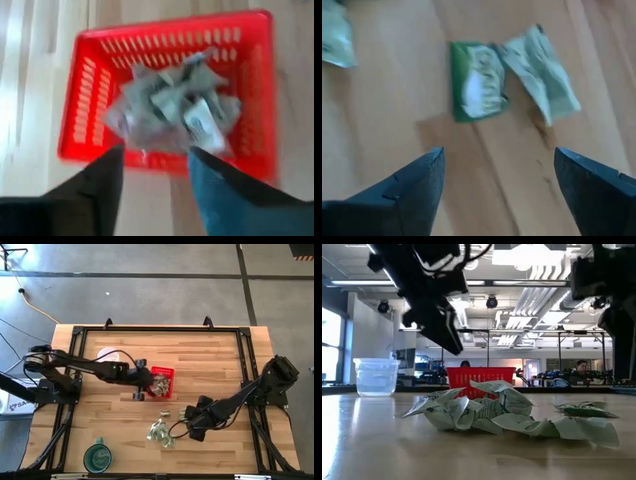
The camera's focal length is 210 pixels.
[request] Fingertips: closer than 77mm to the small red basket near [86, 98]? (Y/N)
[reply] N
